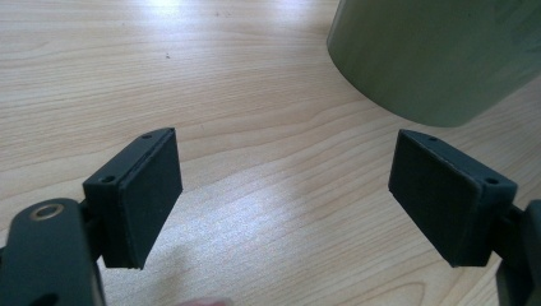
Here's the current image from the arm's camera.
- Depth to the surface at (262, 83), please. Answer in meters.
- about 0.212 m
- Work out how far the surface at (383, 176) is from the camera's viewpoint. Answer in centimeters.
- about 18.6 cm
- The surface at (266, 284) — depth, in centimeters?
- about 13.0 cm
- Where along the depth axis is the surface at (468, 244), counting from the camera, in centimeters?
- about 7.2 cm
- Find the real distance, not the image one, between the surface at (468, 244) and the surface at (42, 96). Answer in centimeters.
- about 21.4 cm
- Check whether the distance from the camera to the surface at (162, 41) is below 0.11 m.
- no
